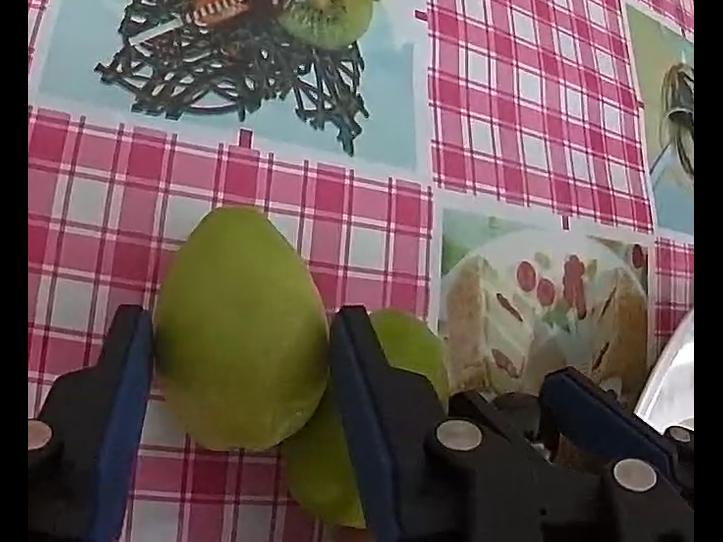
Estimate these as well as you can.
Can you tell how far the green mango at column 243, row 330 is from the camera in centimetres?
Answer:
around 11.9cm
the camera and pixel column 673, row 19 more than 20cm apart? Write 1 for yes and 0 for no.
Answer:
1
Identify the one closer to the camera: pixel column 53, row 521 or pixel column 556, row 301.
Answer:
pixel column 53, row 521
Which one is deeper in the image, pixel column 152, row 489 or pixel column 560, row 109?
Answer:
pixel column 560, row 109
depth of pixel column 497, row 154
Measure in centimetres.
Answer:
around 20.6cm
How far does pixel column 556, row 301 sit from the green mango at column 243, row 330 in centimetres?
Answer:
around 13.2cm
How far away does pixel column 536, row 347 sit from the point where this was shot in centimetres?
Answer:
around 20.4cm
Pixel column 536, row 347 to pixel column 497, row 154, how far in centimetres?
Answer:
around 6.8cm
